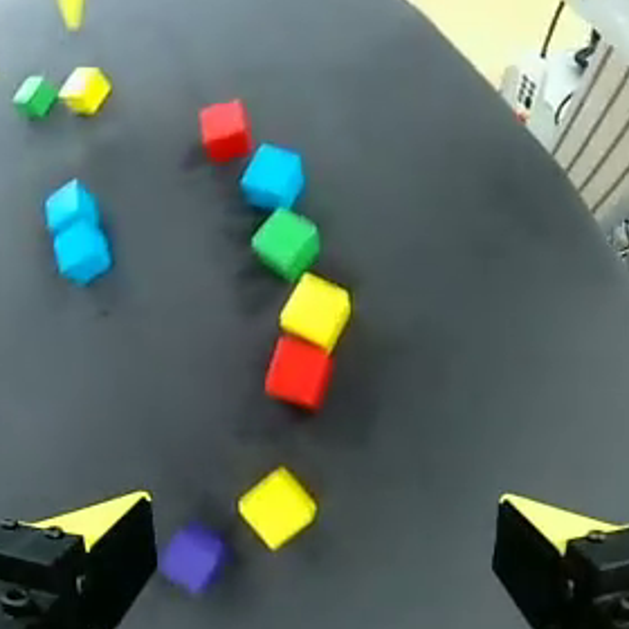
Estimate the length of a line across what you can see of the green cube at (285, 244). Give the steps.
Real size: about 3.8 cm
Edges: (269, 267), (306, 219)
Apparent size = sqrt((306 - 269)^2 + (267 - 219)^2) = 61 px
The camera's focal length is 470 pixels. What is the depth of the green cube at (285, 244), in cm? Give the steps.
Depth = focal length * real size / apparent size = 470 * 3.8 / 61 = 29.3 cm
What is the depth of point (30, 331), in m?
0.326
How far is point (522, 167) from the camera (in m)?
0.315
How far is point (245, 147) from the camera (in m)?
0.333
